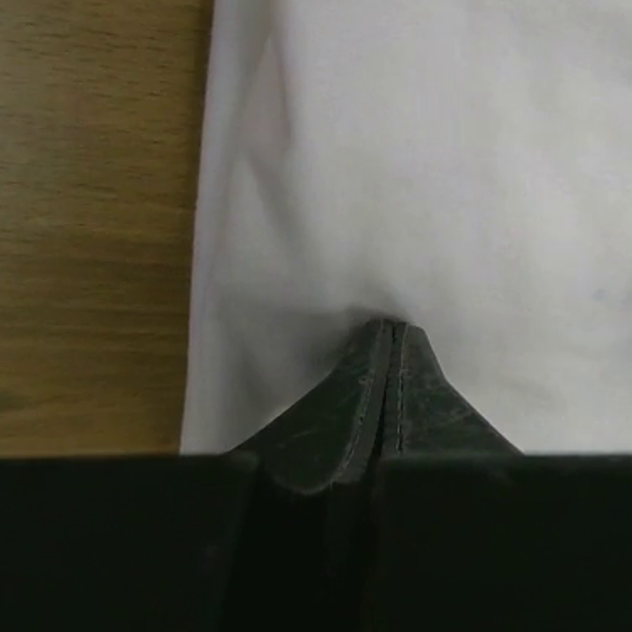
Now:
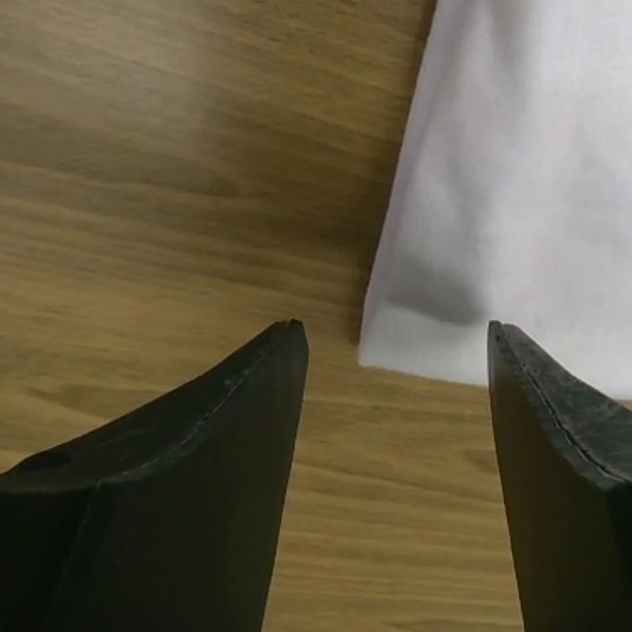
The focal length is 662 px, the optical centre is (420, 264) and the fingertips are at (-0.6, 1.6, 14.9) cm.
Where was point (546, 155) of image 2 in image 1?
[338, 296]
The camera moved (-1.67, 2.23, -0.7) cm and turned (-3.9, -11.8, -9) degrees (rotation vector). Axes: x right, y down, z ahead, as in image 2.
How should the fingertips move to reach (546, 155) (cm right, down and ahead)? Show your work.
Match in image 1: (338, 296)
Lens distortion: small
Without the rotation = (338, 296) rotated by (3.9, 11.8, 9) degrees = (474, 248)
Disparity in y = 248 − 155 = 93 px
Pixels from centre = 248 − 264 = -16 px
Depth = (focal length × move down − pixels from centre × move ahead) ÷ disparity = (662 × 2.23 − (-16) × (-0.7)) ÷ 93 = (1476.26 − 11.2) ÷ 93 = 1465.06 ÷ 93 = 15.8 cm
Right of the camera = (x − centre x) × depth ÷ focal length = (546 − 420) × 15.8 ÷ 662 = 3.0 cm
Down from the camera = (y − centre y) × depth ÷ focal length = (155 − 264) × 15.8 ÷ 662 = -2.6 cm
Offset = (right, down, depth) − fingertips = (3.0, -2.6, 15.8) − (-0.6, 1.6, 14.9) = (3.6, -4.2, 0.9) cm
Between the fingers? no
